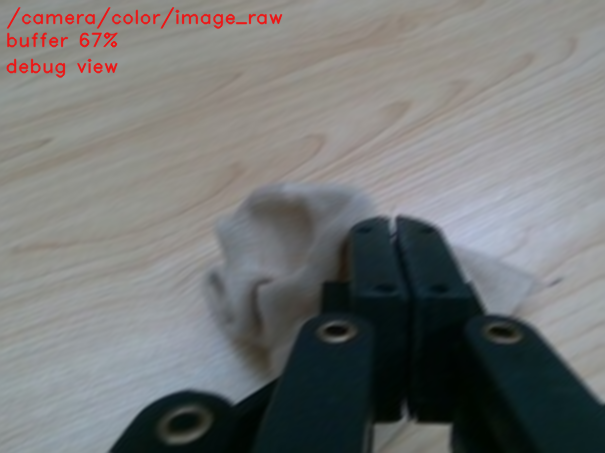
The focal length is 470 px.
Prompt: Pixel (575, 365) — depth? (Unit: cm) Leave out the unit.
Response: 16.1

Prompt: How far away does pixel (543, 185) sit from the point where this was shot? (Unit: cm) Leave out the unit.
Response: 20.7

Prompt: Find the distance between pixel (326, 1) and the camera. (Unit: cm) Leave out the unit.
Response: 29.3

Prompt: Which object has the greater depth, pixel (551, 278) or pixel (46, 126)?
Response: pixel (46, 126)

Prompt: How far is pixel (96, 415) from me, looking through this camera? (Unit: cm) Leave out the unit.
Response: 16.4

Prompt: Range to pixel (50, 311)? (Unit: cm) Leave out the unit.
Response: 18.7

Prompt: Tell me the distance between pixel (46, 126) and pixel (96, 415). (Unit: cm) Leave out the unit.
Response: 14.8

